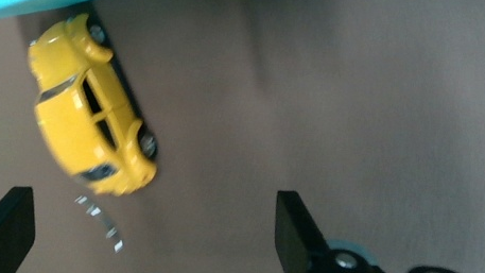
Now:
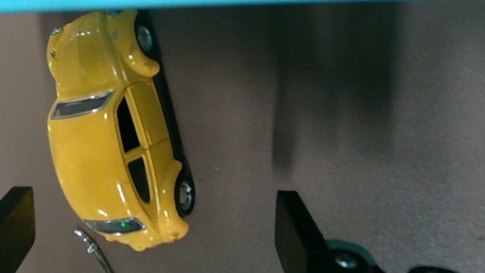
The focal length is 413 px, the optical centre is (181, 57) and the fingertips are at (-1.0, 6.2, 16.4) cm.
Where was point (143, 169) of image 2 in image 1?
[108, 126]
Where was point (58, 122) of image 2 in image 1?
[42, 104]
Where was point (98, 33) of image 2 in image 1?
[62, 37]
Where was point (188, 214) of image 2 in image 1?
[153, 157]
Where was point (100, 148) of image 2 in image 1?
[73, 115]
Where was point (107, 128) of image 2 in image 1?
[77, 100]
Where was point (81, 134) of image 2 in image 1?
[58, 109]
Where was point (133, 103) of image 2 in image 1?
[94, 80]
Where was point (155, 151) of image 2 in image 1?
[117, 113]
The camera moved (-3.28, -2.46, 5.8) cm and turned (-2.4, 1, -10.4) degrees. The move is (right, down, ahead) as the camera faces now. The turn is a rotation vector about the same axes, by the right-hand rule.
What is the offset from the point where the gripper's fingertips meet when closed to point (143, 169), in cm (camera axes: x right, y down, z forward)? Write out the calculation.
Match in image 1: (108, 126)
Lens distortion: small
Corrected for the turn = (108, 126) rotated by (2.4, -1, 10.4) degrees = (91, 94)
Shift in y = 94 − 169 = -75 px
Pixels from centre = 94 − 57 = 37 px
Depth = (focal length × move down − pixels from centre × move ahead) ÷ shift = (413 × (-2.46) − 37 × 5.8) ÷ (-75) = (-1015.98 − 214.6) ÷ (-75) = -1230.58 ÷ (-75) = 16.4 cm
Right of the camera = (x − centre x) × depth ÷ focal length = (143 − 181) × 16.4 ÷ 413 = -1.5 cm
Down from the camera = (y − centre y) × depth ÷ focal length = (169 − 57) × 16.4 ÷ 413 = 4.4 cm
From the fingertips = (right, down, depth) − fingertips = (-1.5, 4.4, 16.4) − (-1.0, 6.2, 16.4) = (-0.5, -1.8, 0.0) cm
If I closed now, would that point be between the fingertips? maybe
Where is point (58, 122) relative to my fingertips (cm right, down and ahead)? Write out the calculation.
Match in image 1: (42, 104)
Lens distortion: small
Corrected for the turn = (42, 104) rotated by (2.4, -1, 10.4) degrees = (30, 60)
Shift in y = 60 − 122 = -62 px
Pixels from centre = 60 − 57 = 3 px
Depth = (focal length × move down − pixels from centre × move ahead) ÷ shift = (413 × (-2.46) − 3 × 5.8) ÷ (-62) = (-1015.98 − 17.4) ÷ (-62) = -1033.38 ÷ (-62) = 16.7 cm
Right of the camera = (x − centre x) × depth ÷ focal length = (58 − 181) × 16.7 ÷ 413 = -5.0 cm
Down from the camera = (y − centre y) × depth ÷ focal length = (122 − 57) × 16.7 ÷ 413 = 2.6 cm
From the fingertips = (right, down, depth) − fingertips = (-5.0, 2.6, 16.7) − (-1.0, 6.2, 16.4) = (-4.0, -3.6, 0.3) cm
If I closed now, would that point be between the fingertips? no
